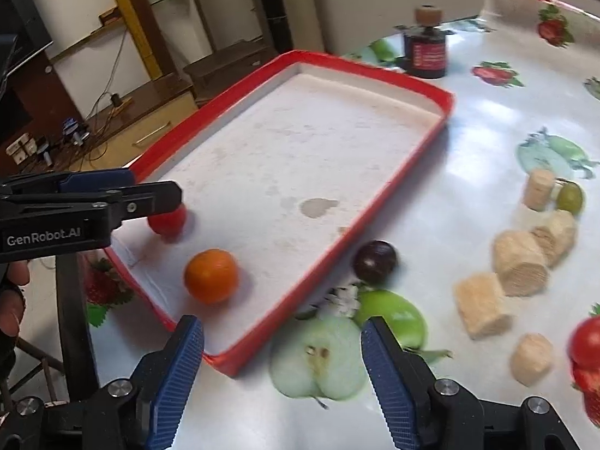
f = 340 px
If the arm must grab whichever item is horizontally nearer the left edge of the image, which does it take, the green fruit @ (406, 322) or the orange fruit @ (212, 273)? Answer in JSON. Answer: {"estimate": "the orange fruit"}
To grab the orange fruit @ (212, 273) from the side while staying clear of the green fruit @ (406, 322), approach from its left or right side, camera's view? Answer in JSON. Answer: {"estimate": "left"}
